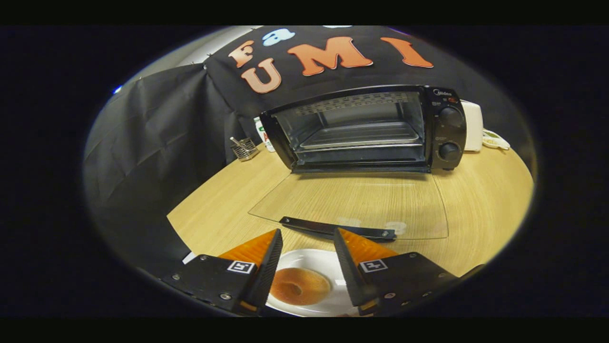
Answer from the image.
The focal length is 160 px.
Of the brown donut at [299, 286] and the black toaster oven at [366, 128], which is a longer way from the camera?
The black toaster oven.
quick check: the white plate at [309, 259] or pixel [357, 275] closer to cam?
Pixel [357, 275] is nearer the lens.
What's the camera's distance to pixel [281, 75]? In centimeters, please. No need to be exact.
About 73cm.
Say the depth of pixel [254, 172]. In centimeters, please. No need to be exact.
Depth: 57cm.
